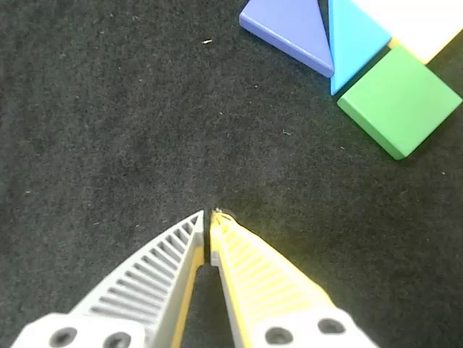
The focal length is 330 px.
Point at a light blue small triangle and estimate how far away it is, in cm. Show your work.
Position in the image: (357, 38)
Edge pixels: (331, 47), (384, 45)
Size in the image = √((384 − 331)² + (47 − 45)²) = 53 px
Physical size ≈ 2.2 cm
Distance = focal length × physical size / size in the image = 330 × 2.2 / 53 = 13.7 cm
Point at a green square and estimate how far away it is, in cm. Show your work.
Position in the image: (399, 101)
Edge pixels: (368, 132), (430, 70)
Size in the image = √((430 − 368)² + (132 − 70)²) = 88 px
Physical size ≈ 3.5 cm
Distance = focal length × physical size / size in the image = 330 × 3.5 / 88 = 13.1 cm
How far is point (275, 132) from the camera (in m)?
0.143
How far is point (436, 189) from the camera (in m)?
0.137
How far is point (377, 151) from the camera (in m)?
0.139
